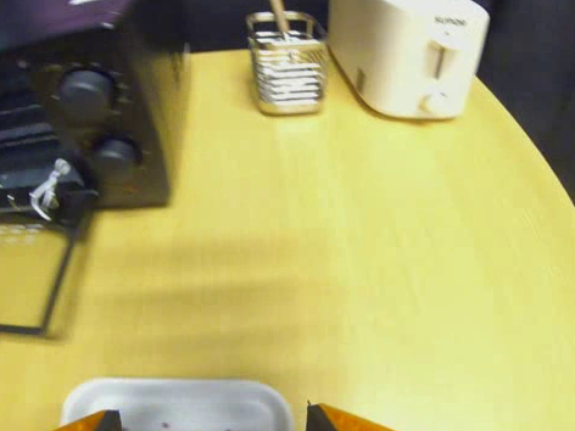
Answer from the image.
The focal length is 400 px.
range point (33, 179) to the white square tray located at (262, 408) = 11.8 inches
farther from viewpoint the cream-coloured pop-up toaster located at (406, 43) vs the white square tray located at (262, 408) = the cream-coloured pop-up toaster
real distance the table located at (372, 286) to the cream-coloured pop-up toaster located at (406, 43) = 10.3 inches
